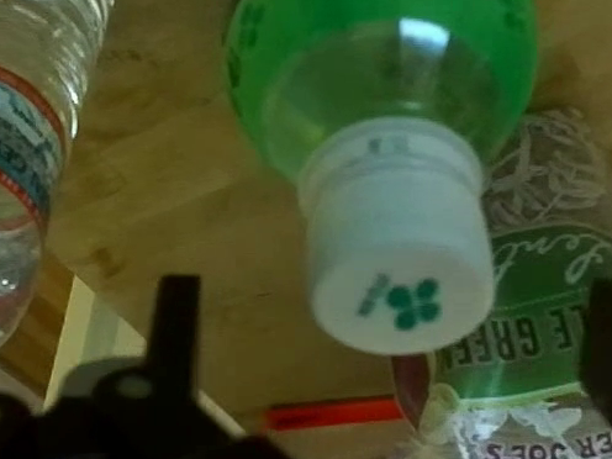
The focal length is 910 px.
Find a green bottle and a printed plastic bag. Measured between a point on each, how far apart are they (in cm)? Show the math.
Green bottle: pixel (381, 22), depth: about 16.0 cm
Printed plastic bag: pixel (538, 354), depth: about 28.1 cm
Difference in the image plane: about 10.4 cm
Depth difference = 28.1 - 16.0 = 12.1 cm
Straight-line distance = sqrt(difference in the image plane^2 + depth difference^2) = sqrt(10.4^2 + 12.1^2) = 16.0 cm
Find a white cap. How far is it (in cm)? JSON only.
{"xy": [402, 257], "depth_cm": 13.6}
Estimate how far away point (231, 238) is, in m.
0.44
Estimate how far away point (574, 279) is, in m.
0.29
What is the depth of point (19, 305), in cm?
25.6
